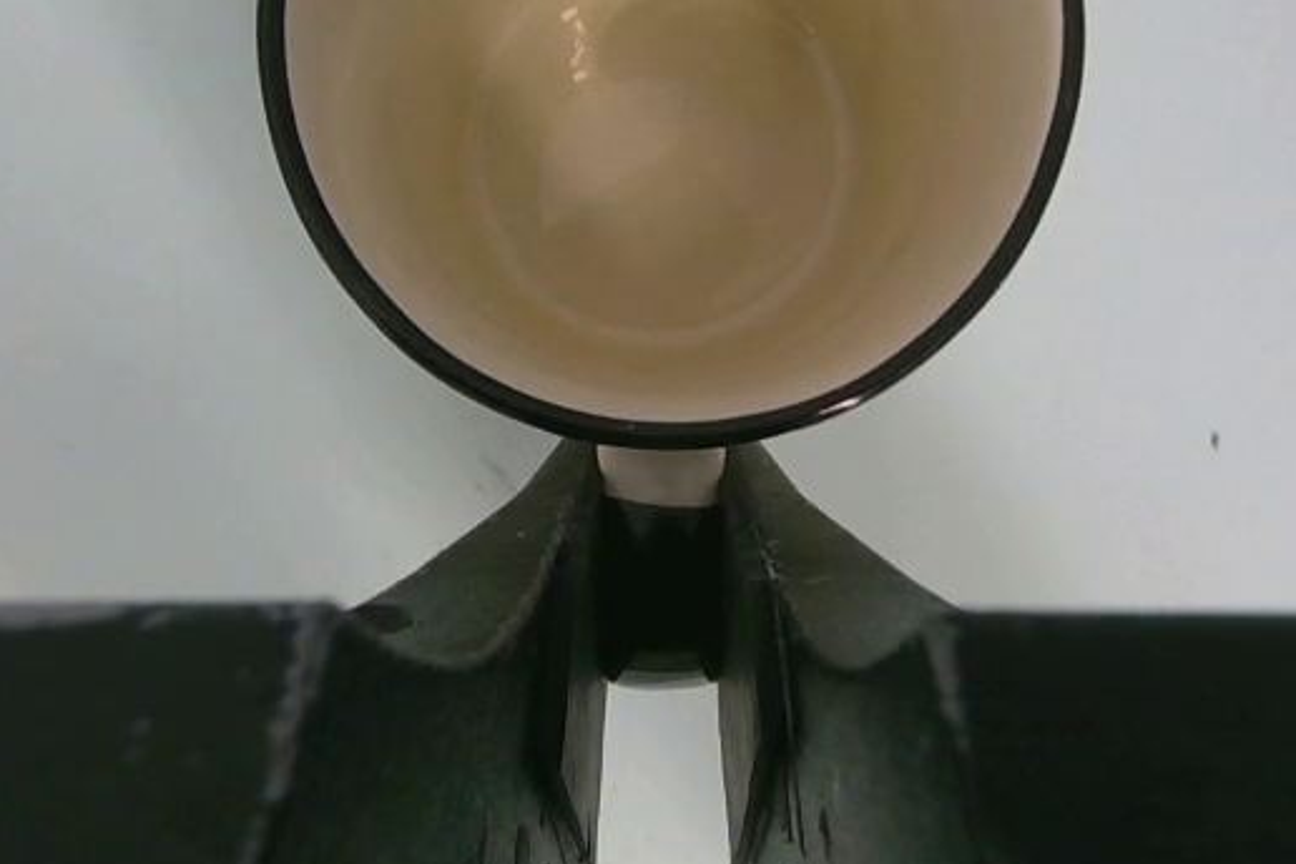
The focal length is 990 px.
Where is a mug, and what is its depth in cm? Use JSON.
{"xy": [671, 23], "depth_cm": 14.6}
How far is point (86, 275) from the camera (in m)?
0.196
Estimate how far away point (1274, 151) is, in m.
0.204
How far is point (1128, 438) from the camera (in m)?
0.207
